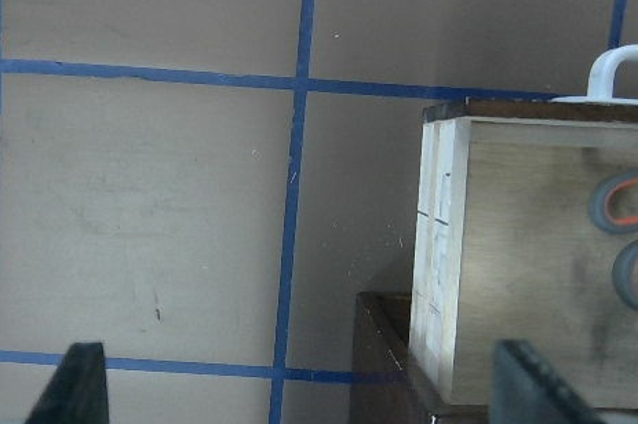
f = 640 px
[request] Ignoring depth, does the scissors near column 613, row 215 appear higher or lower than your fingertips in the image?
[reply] higher
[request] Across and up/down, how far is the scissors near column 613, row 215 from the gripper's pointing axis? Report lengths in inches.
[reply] right 8.0 in, down 0.9 in
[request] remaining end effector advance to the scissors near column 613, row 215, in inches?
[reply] about 9.3 in
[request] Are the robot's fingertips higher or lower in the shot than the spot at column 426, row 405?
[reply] higher
